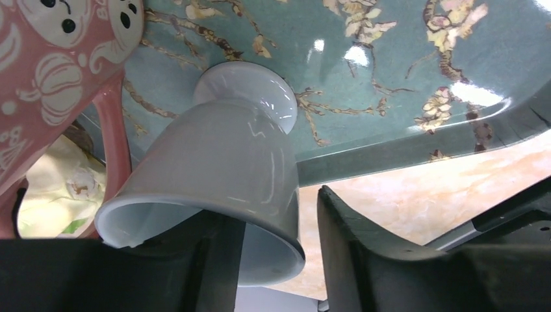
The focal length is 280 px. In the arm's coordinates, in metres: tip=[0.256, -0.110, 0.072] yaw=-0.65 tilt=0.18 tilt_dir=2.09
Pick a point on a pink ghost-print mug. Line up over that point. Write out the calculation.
Pink ghost-print mug: pixel (69, 39)
Where the gripper would land: (280, 192)
Gap right in the picture: about -0.070 m
Gap up in the picture: about 0.082 m
Picture right, in the arm's axes = (cos(yaw), sin(yaw)) = (cos(-0.65), sin(-0.65)) = (0.796, -0.605)
Picture up, in the arm's axes = (-sin(yaw), cos(yaw)) = (0.605, 0.796)
Move = gap right * picture right + gap up * picture up = -0.070 * (0.796, -0.605) + 0.082 * (0.605, 0.796) = (-0.006, 0.108) m
Target = tip + move = (0.256, -0.110) + (-0.006, 0.108) = (0.250, -0.002) m
Distance to move = sqrt((-0.006)^2 + 0.108^2) = 0.108 m
Lined up before the move (within 0.02 m)? 0.108 >= 0.02, so no
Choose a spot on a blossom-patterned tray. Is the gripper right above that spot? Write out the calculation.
Blossom-patterned tray: pixel (418, 75)
Where the gripper would land: (280, 192)
Gap right in the picture: about 0.065 m
Gap up in the picture: about 0.043 m
Picture right, in the arm's axes = (cos(yaw), sin(yaw)) = (cos(-0.65), sin(-0.65)) = (0.796, -0.605)
Picture up, in the arm's axes = (-sin(yaw), cos(yaw)) = (0.605, 0.796)
Move = gap right * picture right + gap up * picture up = 0.065 * (0.796, -0.605) + 0.043 * (0.605, 0.796) = (0.078, -0.005) m
Target = tip + move = (0.256, -0.110) + (0.078, -0.005) = (0.334, -0.115) m
Distance to move = sqrt(0.078^2 + (-0.005)^2) = 0.078 m
Lined up (within 0.02 m)? 0.078 >= 0.02, so no
